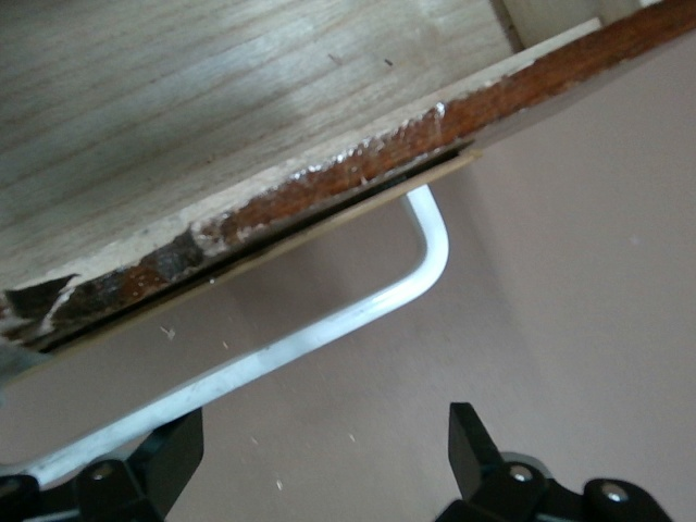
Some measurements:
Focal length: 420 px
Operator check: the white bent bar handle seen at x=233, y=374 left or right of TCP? left
